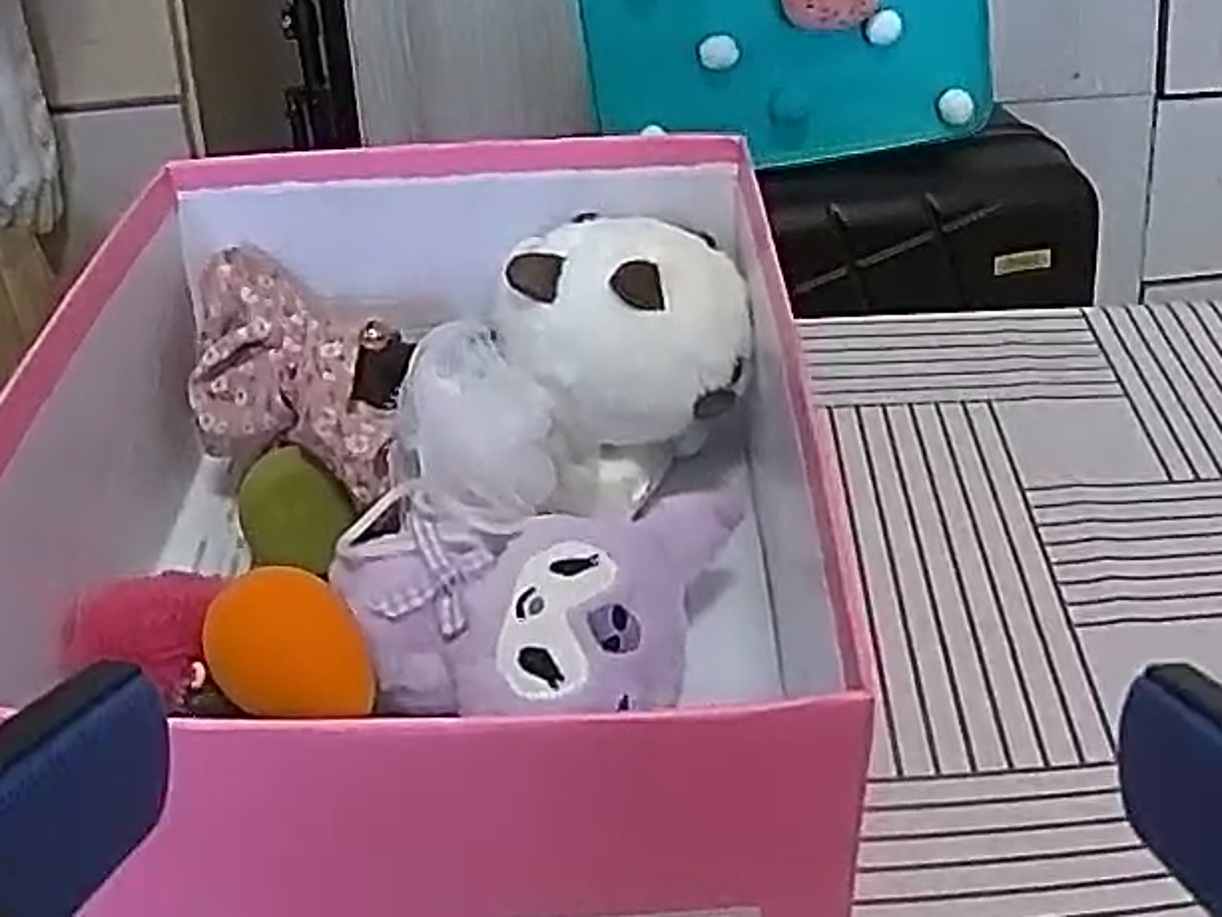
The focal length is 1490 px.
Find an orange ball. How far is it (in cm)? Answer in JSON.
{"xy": [282, 644], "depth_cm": 36.7}
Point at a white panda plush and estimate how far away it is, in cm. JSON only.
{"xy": [624, 319], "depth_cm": 45.4}
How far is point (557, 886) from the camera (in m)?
0.270
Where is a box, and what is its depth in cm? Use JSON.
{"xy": [337, 888], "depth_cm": 27.0}
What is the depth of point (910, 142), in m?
1.096
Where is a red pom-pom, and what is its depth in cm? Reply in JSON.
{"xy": [138, 616], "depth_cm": 38.4}
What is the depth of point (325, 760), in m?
0.253
